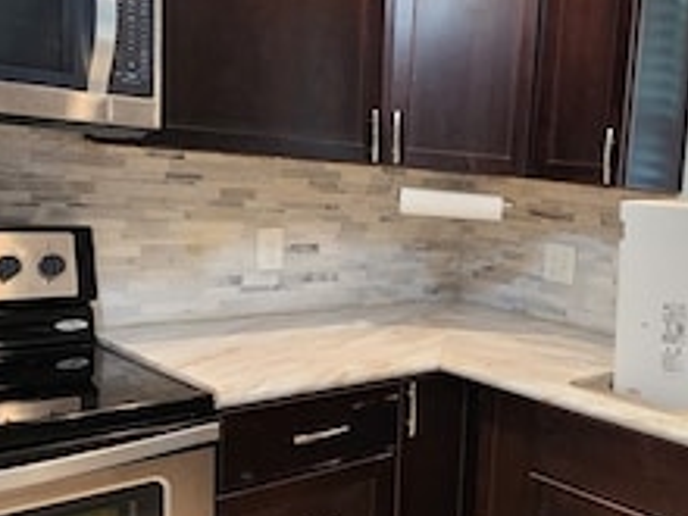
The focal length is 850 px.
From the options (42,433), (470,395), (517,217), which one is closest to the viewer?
(42,433)

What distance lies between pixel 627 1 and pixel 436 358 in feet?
3.32

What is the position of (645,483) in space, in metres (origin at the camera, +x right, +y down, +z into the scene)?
(0.63, 0.47, 1.66)

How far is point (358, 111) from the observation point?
2.29m

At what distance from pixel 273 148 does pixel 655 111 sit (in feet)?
3.13

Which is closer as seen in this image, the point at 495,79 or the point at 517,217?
the point at 495,79

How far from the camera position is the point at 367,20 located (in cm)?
227

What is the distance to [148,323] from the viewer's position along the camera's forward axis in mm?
2387

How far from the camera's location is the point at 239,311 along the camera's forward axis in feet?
8.33

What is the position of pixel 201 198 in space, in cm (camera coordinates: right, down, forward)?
(-34, -15, 244)

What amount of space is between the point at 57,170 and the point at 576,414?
1312mm

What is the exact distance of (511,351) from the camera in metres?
2.22

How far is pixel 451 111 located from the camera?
7.62ft

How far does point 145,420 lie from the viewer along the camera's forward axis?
1.69m

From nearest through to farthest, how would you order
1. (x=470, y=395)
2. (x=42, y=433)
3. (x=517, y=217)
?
(x=42, y=433) < (x=470, y=395) < (x=517, y=217)

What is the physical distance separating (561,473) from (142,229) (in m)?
1.21

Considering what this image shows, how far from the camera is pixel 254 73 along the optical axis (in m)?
2.12

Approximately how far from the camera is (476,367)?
2062 mm

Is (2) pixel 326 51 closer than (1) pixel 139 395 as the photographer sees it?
No

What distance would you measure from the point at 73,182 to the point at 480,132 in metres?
0.98

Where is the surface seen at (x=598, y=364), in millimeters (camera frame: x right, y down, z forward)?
(655, 273, 2101)

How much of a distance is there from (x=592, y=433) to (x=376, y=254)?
1.15 m

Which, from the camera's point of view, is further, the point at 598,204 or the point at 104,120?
the point at 598,204
